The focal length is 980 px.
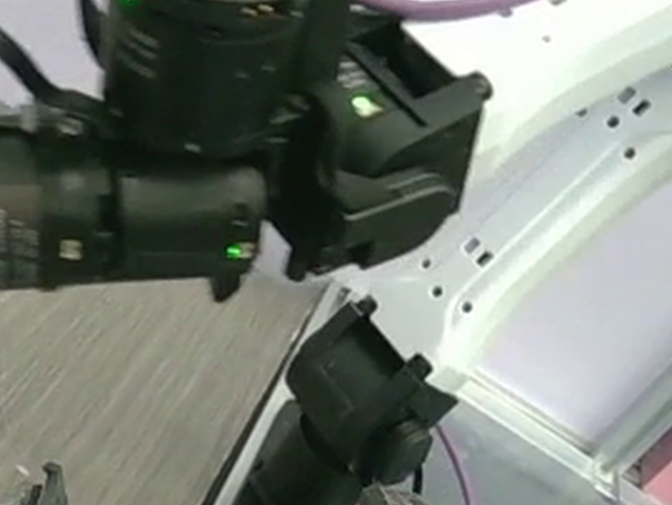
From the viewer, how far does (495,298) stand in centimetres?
51.6

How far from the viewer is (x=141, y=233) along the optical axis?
0.31 meters

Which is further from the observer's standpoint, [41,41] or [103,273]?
[41,41]

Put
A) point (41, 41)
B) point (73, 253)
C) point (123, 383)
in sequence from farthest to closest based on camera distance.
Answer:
1. point (41, 41)
2. point (123, 383)
3. point (73, 253)

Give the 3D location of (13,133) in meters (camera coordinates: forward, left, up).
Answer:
(0.296, 0.098, 0.036)

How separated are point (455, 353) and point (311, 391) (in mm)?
84

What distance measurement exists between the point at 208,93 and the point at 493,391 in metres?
0.64

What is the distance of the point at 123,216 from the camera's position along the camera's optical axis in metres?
0.30

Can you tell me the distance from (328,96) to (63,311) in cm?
39.5

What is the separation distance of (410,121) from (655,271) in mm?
536

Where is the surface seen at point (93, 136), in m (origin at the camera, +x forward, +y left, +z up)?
(0.304, 0.075, 0.035)

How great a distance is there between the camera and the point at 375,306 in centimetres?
53.6

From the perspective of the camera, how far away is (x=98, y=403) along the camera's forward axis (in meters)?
0.60

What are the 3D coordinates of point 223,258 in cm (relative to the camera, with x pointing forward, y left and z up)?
(32.4, 3.7, -0.2)

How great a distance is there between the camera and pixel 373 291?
1.769 ft

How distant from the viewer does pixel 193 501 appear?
57.8cm

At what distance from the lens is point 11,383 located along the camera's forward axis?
0.58 meters

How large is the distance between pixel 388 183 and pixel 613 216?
0.21 metres

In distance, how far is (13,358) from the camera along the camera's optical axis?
0.59 meters

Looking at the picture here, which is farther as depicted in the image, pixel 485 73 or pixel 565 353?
pixel 565 353

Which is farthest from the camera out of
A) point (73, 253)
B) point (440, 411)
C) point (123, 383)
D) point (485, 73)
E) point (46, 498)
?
point (123, 383)

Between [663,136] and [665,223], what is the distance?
0.33 m

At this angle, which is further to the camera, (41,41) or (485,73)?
(41,41)
